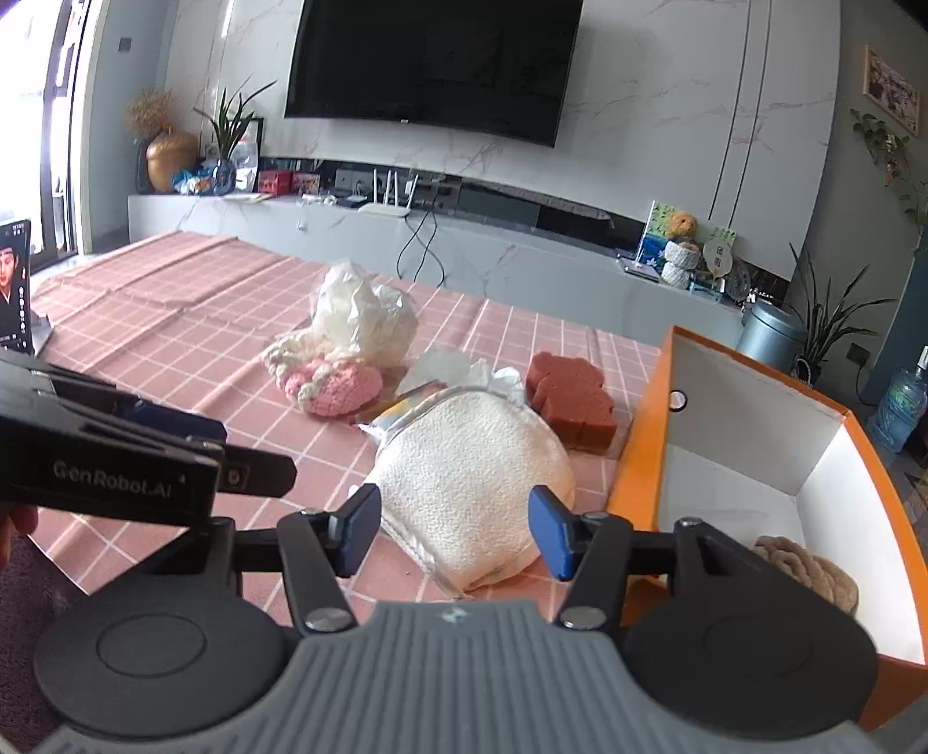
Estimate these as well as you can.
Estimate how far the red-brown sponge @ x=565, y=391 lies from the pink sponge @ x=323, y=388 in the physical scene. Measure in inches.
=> 8.3
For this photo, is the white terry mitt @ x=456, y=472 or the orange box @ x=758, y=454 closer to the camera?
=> white terry mitt
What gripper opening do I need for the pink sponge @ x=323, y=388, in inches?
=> 1.7
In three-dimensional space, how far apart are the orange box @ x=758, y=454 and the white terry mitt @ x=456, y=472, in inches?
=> 12.3
